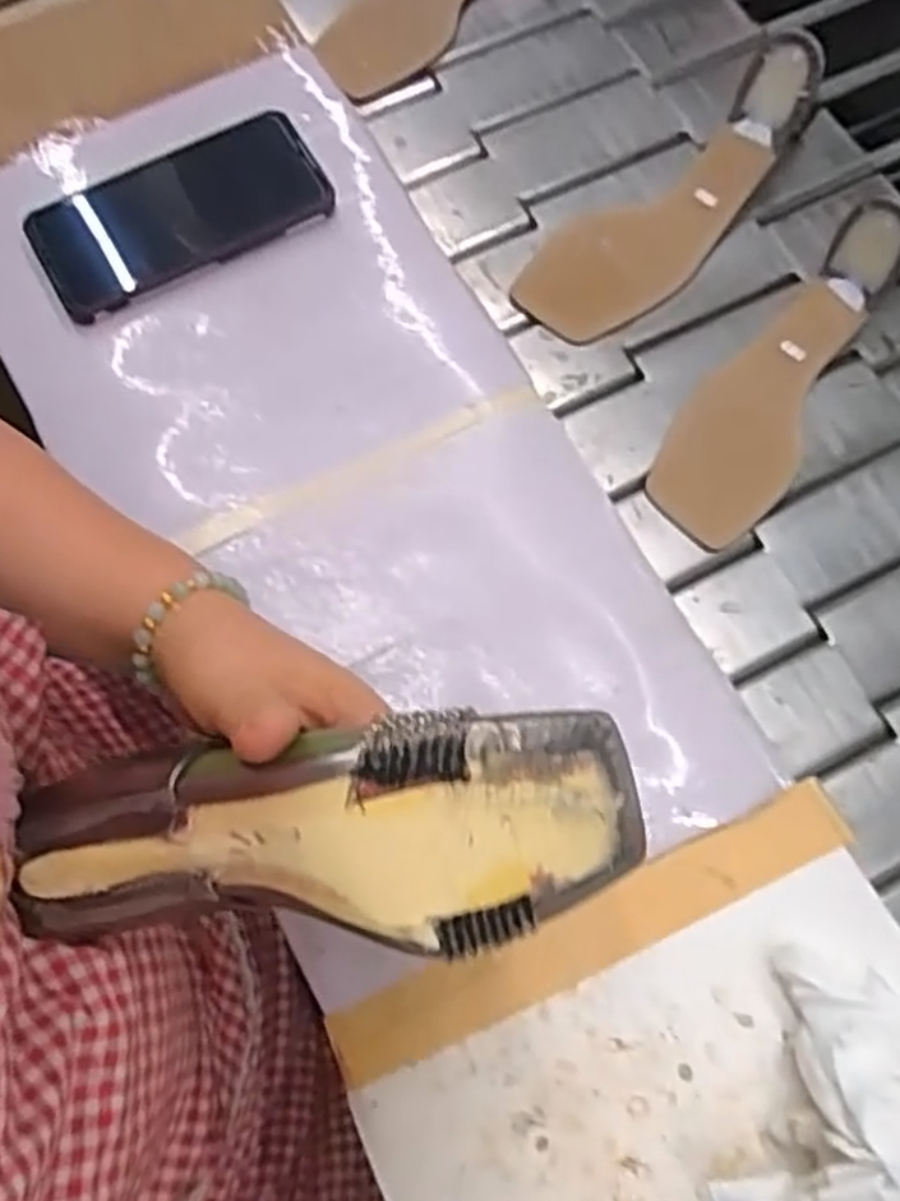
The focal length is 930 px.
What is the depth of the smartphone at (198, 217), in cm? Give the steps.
Edges: (45, 275), (311, 155)
Actual size parallel to the image plane ≈ 16.4 cm
Size in the image = √((311 − 45)² + (275 − 155)²) = 292 px
Depth = focal length × actual size / size in the image = 930 × 16.4 / 292 = 52.2 cm
